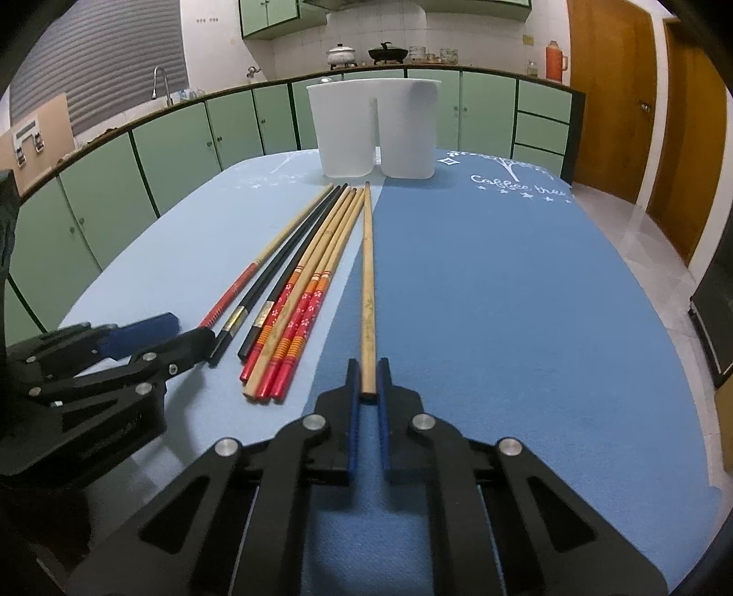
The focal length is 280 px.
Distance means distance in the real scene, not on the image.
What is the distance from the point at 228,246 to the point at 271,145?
1986 mm

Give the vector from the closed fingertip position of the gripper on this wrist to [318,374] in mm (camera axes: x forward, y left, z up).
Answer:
(1, 24, 1)

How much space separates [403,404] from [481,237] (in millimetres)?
168

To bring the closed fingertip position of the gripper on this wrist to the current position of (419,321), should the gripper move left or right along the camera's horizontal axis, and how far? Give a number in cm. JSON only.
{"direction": "right", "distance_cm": 2.7}

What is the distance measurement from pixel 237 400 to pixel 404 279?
0.120 metres

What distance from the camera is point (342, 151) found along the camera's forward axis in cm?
30.1

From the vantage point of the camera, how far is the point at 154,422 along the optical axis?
0.226 ft

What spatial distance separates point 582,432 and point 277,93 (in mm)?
2375

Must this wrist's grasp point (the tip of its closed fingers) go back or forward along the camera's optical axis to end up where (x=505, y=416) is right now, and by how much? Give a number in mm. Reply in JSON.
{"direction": "back", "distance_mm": 24}

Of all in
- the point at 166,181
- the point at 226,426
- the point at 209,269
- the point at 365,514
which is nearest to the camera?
the point at 365,514

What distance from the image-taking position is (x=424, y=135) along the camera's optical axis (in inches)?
10.68

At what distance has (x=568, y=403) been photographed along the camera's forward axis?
0.104 m

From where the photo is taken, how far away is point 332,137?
0.290m

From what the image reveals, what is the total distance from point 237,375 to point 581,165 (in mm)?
2720

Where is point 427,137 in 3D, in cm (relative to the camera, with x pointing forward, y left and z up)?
(27.4, -6.8, 18.3)

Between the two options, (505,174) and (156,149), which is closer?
(505,174)

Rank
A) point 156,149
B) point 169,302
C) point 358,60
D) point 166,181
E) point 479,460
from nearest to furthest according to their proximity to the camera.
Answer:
point 479,460
point 169,302
point 156,149
point 166,181
point 358,60

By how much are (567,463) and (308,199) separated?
0.307 meters

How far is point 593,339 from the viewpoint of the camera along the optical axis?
0.127 metres

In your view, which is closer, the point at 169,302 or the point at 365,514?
the point at 365,514

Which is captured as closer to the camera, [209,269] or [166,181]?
[209,269]

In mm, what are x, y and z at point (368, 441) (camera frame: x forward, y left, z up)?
(105, 0, -58)

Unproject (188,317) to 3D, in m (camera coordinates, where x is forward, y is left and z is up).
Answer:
(0.164, 0.123, -0.012)

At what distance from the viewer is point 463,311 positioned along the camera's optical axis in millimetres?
153

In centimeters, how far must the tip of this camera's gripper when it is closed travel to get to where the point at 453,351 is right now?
4.4

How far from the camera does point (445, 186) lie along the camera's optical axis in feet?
0.943

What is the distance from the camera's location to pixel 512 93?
1224 mm
